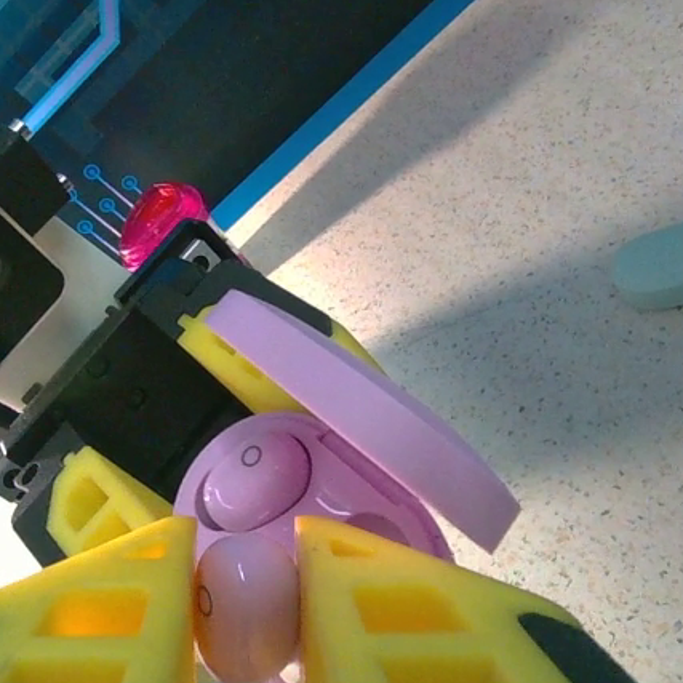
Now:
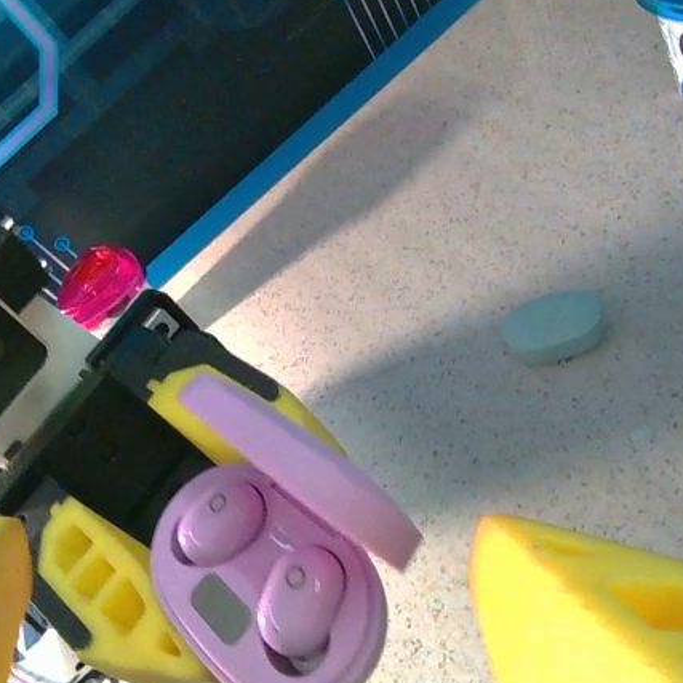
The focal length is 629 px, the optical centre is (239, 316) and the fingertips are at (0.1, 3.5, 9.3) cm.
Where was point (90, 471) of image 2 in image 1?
[114, 419]
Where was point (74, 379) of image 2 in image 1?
[100, 317]
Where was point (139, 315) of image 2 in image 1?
[176, 247]
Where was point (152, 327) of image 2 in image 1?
[190, 259]
